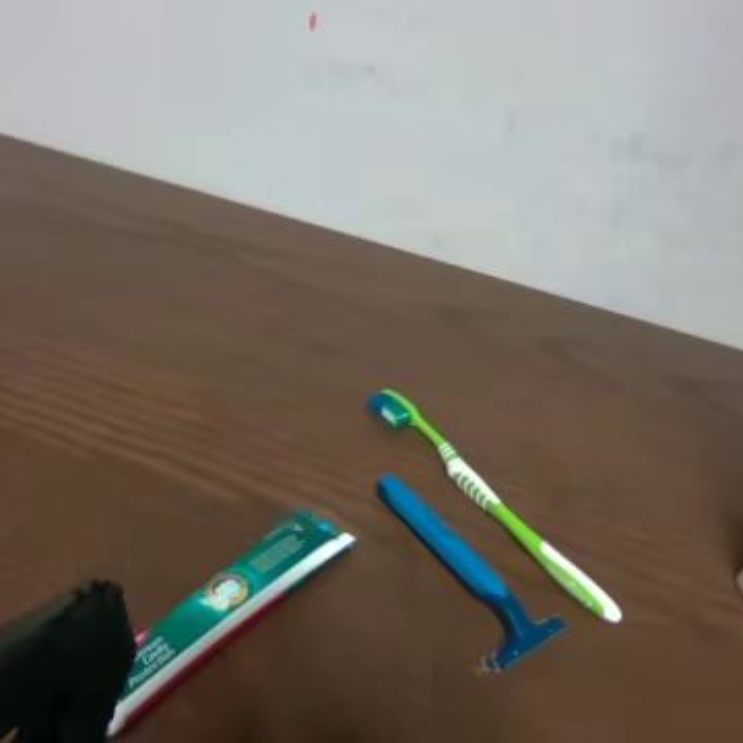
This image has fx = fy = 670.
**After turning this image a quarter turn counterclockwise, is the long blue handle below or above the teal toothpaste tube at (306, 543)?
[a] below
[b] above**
[b]

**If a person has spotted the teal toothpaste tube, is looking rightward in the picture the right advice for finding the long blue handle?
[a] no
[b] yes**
[b]

